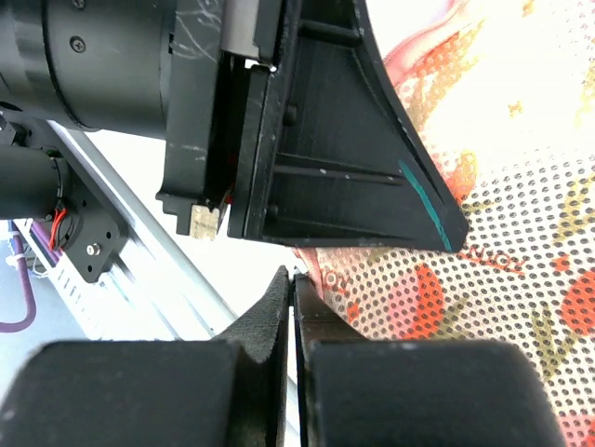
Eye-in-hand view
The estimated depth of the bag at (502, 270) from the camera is 154 mm.
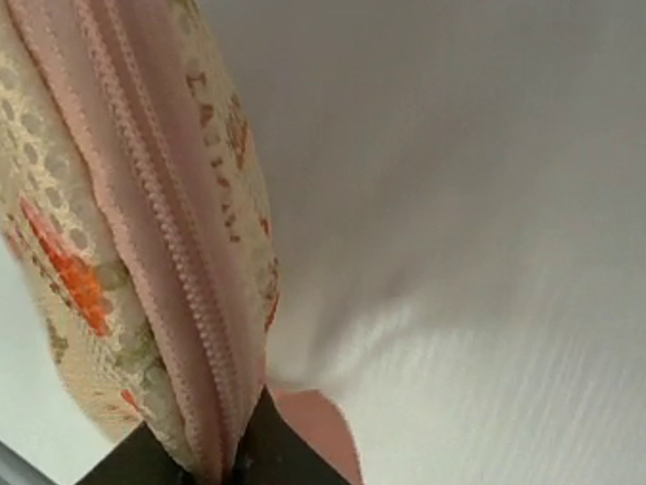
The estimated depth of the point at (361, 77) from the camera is 264 mm.
